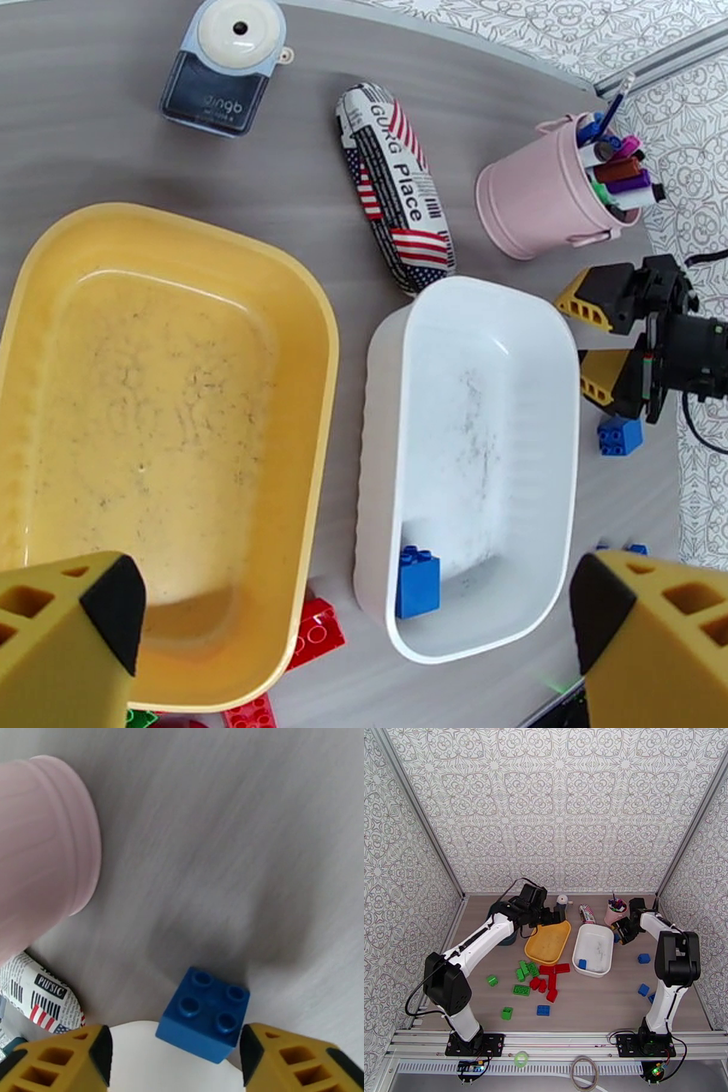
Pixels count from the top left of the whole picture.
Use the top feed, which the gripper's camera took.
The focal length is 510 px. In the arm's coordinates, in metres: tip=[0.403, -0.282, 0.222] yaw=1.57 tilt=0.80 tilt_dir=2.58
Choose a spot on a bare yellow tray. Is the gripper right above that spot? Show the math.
Bare yellow tray: at (308, 310)
Going straight down, the gripper lands at: (167, 491)
Gap right in the image ≈ 0.061 m
Gap up in the image ≈ 0.098 m
Image right, in the arm's axes = (cos(yaw), sin(yaw)) = (cos(1.57), sin(1.57)) = (0.001, 1.000)
Image up, in the arm's axes = (-sin(yaw), cos(yaw)) = (-1.000, 0.001)
Move = gap right · image right + gap up · image up = 0.061 · (0.001, 1.000) + 0.098 · (-1.000, 0.001) = (-0.098, 0.061) m
Goal = tip + move = (0.403, -0.282) + (-0.098, 0.061) = (0.305, -0.221) m
Length of the move = √((-0.098)² + 0.061²) = 0.115 m
Lined up (within 0.02 m)? 0.115 ≥ 0.02, so no
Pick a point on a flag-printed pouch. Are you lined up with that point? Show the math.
Flag-printed pouch: at (398, 190)
Going straight down, the gripper lands at: (167, 491)
Gap right in the image ≈ 0.132 m
Gap up in the image ≈ 0.194 m
Image right, in the arm's axes = (cos(yaw), sin(yaw)) = (cos(1.57), sin(1.57)) = (0.001, 1.000)
Image up, in the arm's axes = (-sin(yaw), cos(yaw)) = (-1.000, 0.001)
Move = gap right · image right + gap up · image up = 0.132 · (0.001, 1.000) + 0.194 · (-1.000, 0.001) = (-0.194, 0.132) m
Goal = tip + move = (0.403, -0.282) + (-0.194, 0.132) = (0.209, -0.150) m
Length of the move = √((-0.194)² + 0.132²) = 0.235 m
Lined up (within 0.02 m)? 0.235 ≥ 0.02, so no
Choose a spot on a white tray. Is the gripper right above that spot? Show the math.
White tray: at (554, 358)
Going straight down, the gripper lands at: (167, 491)
Gap right in the image ≈ 0.265 m
Gap up in the image ≈ 0.089 m
Image right, in the arm's axes = (cos(yaw), sin(yaw)) = (cos(1.57), sin(1.57)) = (0.001, 1.000)
Image up, in the arm's axes = (-sin(yaw), cos(yaw)) = (-1.000, 0.001)
Move = gap right · image right + gap up · image up = 0.265 · (0.001, 1.000) + 0.089 · (-1.000, 0.001) = (-0.089, 0.265) m
Goal = tip + move = (0.403, -0.282) + (-0.089, 0.265) = (0.314, -0.017) m
Length of the move = √((-0.089)² + 0.265²) = 0.280 m
Lined up (within 0.02 m)? 0.280 ≥ 0.02, so no
